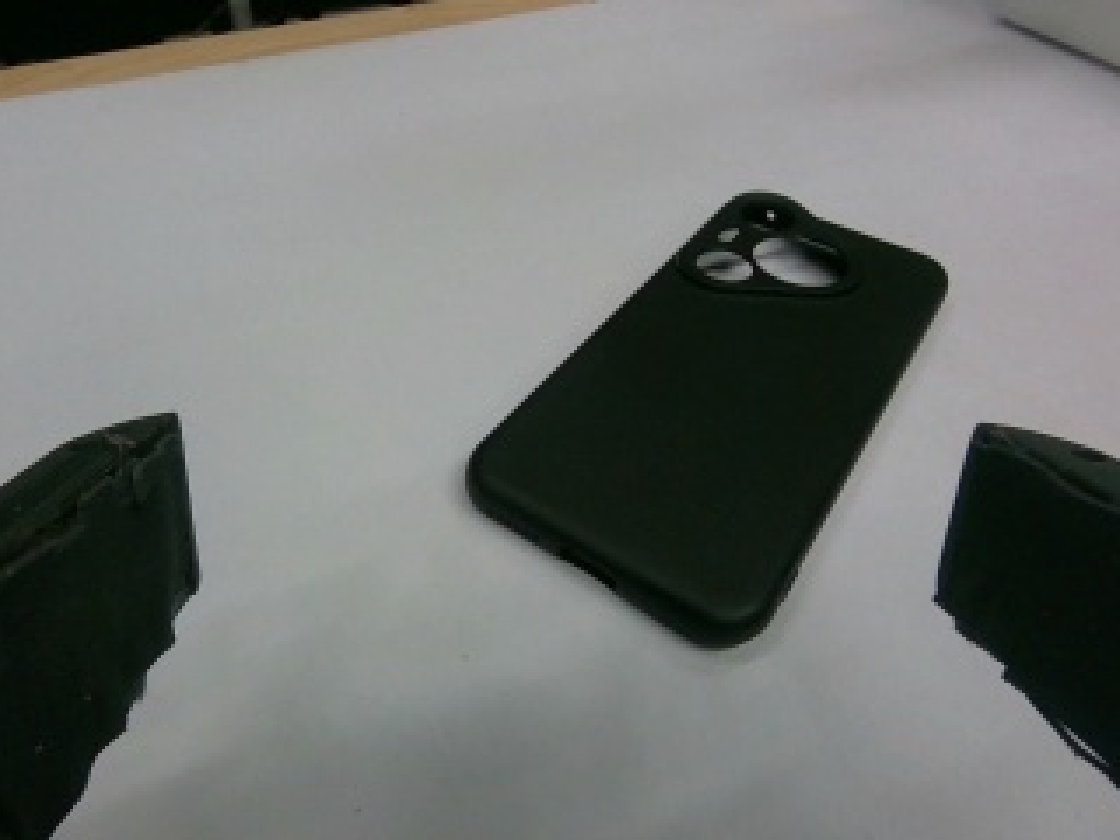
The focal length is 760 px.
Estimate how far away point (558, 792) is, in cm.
14.2
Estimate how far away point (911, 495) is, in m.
0.19
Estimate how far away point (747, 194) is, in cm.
26.7
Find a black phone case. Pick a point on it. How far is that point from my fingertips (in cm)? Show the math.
Where the fingertips would meet: pixel (562, 471), depth ≈ 11.4 cm
Black phone case: pixel (663, 467), depth ≈ 18.3 cm
Forward = object depth - fingertip depth = 18.3 - 11.4 = 6.9 cm
Right of the fingertips ≈ 3.0 cm
Down from the fingertips ≈ 0.4 cm
Distance = √(forward² + right² + down²) = √(6.9² + 3.0² + 0.4²) = 7.5 cm
